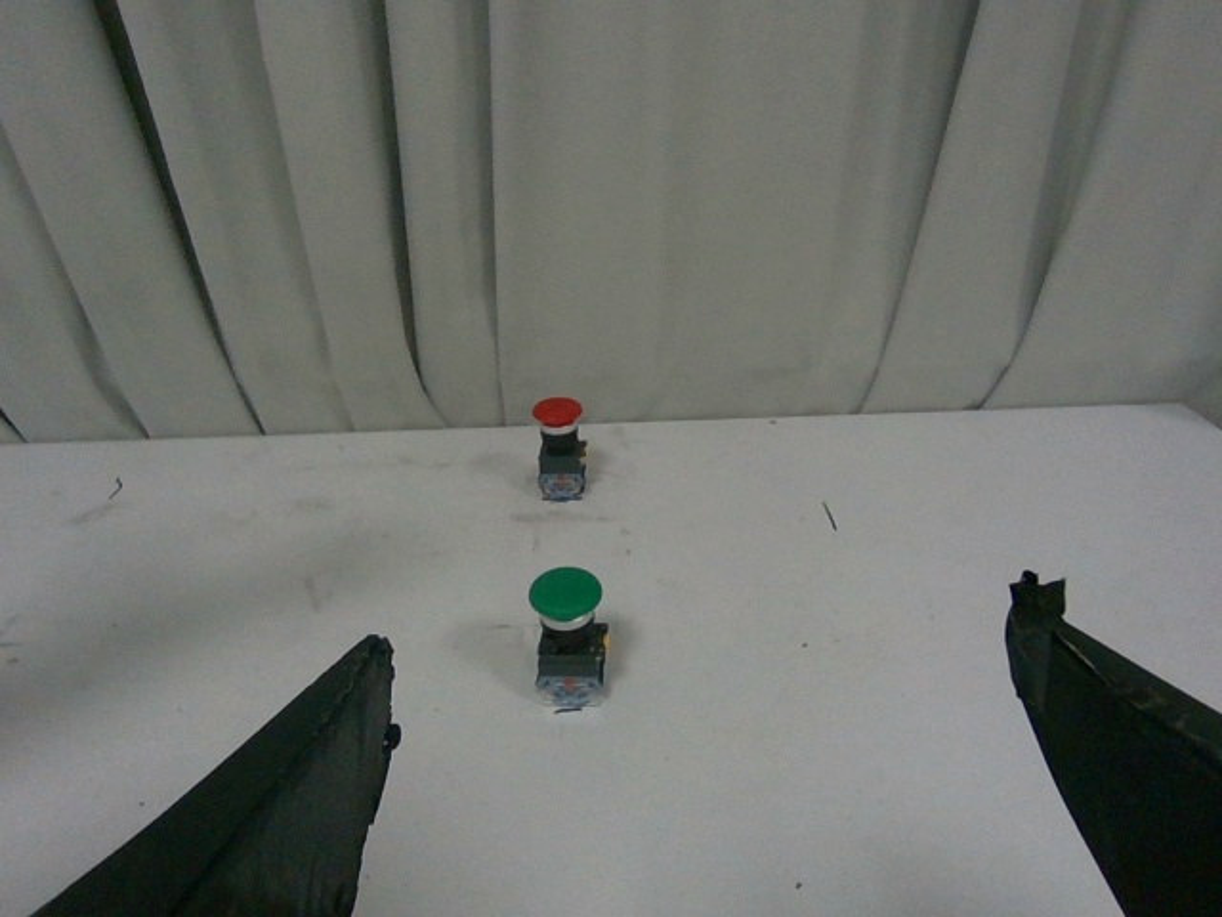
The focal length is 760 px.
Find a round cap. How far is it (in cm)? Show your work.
Position in the image: (566, 593)
Endpoints: (529, 598), (600, 598)
Apparent size = 600 - 529 = 71 px
Actual size ≈ 3.7 cm
Distance = focal length * actual size / apparent size = 760 * 3.7 / 71 = 39.6 cm
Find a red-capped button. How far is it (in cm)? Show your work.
Position in the image: (554, 411)
Endpoints: (533, 412), (581, 412)
Apparent size = 581 - 533 = 48 px
Actual size ≈ 3.6 cm
Distance = focal length * actual size / apparent size = 760 * 3.6 / 48 = 57.0 cm
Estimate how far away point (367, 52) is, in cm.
52.8
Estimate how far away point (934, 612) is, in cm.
49.2
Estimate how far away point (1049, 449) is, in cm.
66.6
